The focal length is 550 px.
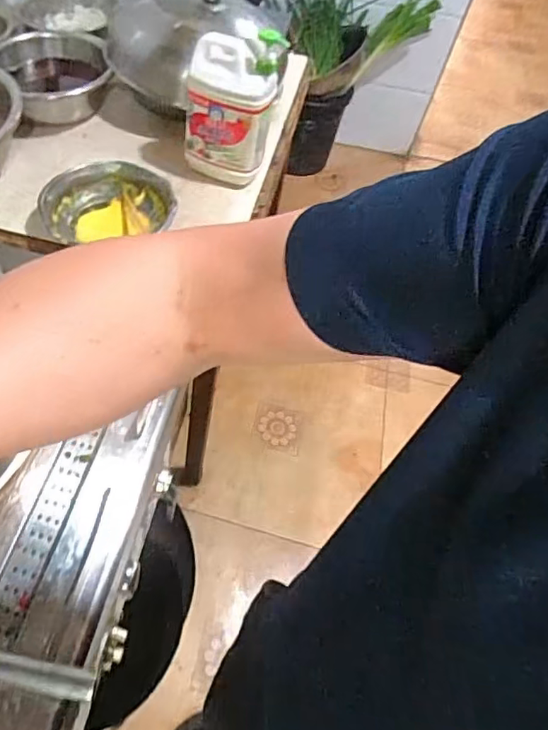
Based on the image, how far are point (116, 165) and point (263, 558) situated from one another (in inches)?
41.45

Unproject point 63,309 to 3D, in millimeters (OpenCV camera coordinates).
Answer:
(-102, -27, 253)

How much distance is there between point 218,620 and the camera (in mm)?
1382

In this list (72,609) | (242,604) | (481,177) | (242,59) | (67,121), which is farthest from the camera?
(242,604)

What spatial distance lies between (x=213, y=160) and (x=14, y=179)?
0.369 m

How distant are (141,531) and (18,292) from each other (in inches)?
23.97

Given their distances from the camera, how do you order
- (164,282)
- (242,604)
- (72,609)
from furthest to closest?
1. (242,604)
2. (72,609)
3. (164,282)

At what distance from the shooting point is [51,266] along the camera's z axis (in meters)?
0.262

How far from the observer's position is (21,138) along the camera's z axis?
1042 mm

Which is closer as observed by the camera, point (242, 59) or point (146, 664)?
point (242, 59)

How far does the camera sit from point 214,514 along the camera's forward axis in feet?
4.977

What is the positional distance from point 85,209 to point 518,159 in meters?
0.851

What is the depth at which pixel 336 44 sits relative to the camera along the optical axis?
2.509 meters

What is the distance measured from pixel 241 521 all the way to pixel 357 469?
36.6 cm

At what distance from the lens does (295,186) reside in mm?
2597

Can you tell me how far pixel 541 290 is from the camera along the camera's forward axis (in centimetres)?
21.2

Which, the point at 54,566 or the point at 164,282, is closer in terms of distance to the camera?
the point at 164,282

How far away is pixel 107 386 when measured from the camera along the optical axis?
0.893 ft

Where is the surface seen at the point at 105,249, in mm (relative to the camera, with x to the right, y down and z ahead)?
(-89, -61, 275)

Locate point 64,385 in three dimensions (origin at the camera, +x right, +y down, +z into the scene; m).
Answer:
(-0.103, 0.009, 0.259)

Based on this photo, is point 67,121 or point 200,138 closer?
point 200,138

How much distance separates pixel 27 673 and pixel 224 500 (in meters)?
1.013

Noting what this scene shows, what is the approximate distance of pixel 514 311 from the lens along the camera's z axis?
0.718ft
